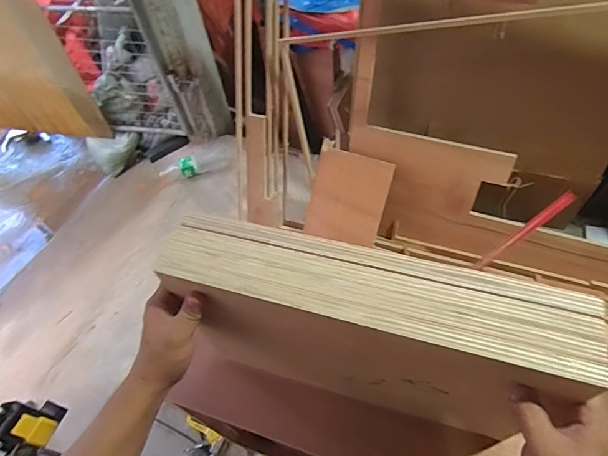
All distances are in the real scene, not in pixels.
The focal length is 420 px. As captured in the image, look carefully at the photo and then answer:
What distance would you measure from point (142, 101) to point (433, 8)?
1627 millimetres

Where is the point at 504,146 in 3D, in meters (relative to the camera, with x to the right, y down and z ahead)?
(0.777, -0.317, 1.608)

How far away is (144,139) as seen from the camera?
7.912ft

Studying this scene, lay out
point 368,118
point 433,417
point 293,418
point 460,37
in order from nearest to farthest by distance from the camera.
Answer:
point 433,417 → point 293,418 → point 460,37 → point 368,118

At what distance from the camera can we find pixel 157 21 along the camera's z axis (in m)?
1.790

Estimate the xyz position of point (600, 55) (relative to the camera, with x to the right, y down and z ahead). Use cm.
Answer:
(97.2, -56.6, 134.5)

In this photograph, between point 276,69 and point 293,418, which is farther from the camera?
point 276,69

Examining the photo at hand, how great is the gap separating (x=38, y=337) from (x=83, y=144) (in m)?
1.246

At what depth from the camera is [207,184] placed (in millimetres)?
2213

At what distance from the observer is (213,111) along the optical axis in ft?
7.336

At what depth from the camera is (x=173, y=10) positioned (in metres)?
1.785

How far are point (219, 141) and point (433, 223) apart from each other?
4.102ft

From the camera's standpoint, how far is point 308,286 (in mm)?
402

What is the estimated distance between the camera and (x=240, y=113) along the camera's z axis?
1.563 metres

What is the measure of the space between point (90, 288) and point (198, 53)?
4.062 feet

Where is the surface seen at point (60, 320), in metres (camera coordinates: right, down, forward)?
(-1.097, 0.413, 1.925)

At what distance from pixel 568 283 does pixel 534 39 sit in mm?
880

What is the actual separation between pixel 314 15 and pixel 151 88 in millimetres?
943

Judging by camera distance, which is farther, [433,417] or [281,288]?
[433,417]

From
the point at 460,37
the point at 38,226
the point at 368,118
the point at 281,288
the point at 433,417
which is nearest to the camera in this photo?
the point at 281,288

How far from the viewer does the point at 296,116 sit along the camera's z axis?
5.338ft

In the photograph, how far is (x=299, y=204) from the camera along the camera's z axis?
7.051 feet

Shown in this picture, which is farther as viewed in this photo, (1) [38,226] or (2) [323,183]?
(1) [38,226]
